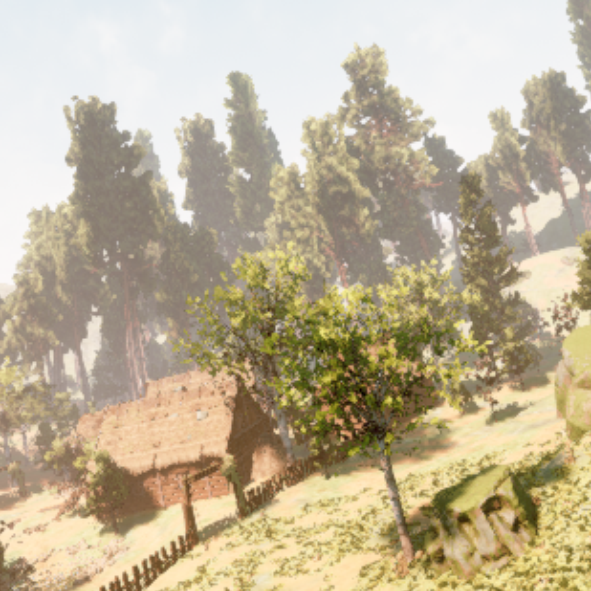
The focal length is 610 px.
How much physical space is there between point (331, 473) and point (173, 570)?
1369 cm

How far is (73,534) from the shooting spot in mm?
52092

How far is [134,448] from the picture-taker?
52.8 m

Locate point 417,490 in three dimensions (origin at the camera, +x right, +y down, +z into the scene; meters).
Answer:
(6.94, 10.44, 34.64)

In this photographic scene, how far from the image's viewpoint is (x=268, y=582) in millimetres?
28420

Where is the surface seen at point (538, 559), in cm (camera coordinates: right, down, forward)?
(754, 793, 1916)

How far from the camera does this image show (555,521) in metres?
20.7

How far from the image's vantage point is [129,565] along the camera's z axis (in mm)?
43285

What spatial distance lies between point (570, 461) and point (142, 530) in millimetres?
34670

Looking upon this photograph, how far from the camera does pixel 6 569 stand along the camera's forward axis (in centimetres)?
4884

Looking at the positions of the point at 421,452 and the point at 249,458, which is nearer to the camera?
the point at 421,452

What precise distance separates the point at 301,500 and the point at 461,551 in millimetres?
20111

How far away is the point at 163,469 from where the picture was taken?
2017 inches

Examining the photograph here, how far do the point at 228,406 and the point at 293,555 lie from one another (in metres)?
22.1

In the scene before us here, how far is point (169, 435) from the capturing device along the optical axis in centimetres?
5203

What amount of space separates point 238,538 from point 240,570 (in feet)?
17.6

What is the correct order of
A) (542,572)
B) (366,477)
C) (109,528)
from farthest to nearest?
(109,528) → (366,477) → (542,572)

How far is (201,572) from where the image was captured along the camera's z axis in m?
32.5

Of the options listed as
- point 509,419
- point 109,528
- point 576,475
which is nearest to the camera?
point 576,475

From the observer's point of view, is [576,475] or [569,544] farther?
[576,475]

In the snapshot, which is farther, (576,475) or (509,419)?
(509,419)

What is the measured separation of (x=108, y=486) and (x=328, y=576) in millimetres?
29238

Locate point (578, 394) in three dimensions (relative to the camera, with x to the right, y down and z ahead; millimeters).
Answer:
(14915, 5076, 31403)
